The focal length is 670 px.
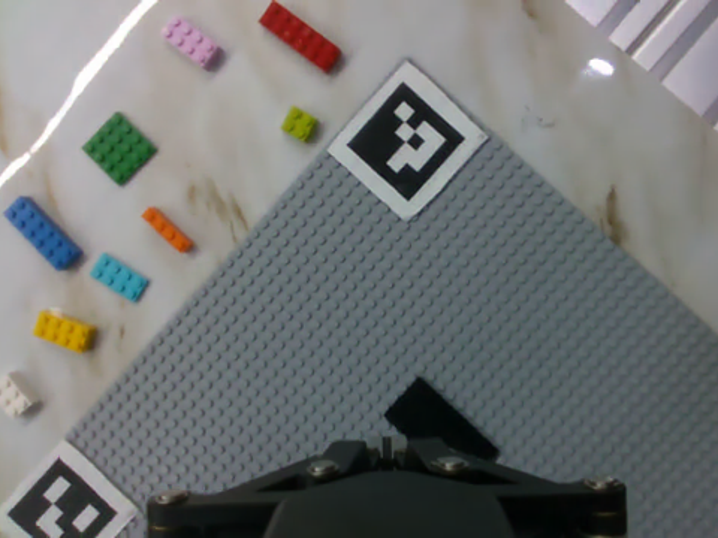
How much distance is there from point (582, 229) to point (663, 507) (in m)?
0.169

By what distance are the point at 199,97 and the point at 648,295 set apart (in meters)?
0.290

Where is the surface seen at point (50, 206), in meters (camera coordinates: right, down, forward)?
(-0.189, -0.038, 0.429)

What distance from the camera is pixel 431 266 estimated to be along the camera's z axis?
0.400m

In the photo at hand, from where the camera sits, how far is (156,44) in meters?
0.416

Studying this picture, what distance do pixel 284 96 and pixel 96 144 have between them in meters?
0.119

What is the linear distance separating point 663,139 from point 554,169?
2.51 inches

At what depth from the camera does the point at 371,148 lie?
401 millimetres

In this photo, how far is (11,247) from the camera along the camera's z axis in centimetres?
43.3

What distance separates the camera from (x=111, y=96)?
1.381 ft

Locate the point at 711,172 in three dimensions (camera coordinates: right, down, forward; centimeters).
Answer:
(20.2, -5.5, 37.8)

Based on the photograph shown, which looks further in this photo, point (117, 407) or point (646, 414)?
point (117, 407)

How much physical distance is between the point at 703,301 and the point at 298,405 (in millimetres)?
246

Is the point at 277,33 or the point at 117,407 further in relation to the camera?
the point at 117,407

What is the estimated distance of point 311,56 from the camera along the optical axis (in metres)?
0.398

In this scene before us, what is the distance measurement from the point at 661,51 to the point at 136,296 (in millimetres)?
343

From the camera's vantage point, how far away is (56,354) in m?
0.433

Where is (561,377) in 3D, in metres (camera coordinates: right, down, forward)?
(0.119, 0.064, 0.392)

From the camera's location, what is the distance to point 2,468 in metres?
0.440

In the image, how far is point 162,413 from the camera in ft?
1.392

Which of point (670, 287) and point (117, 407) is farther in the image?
point (117, 407)
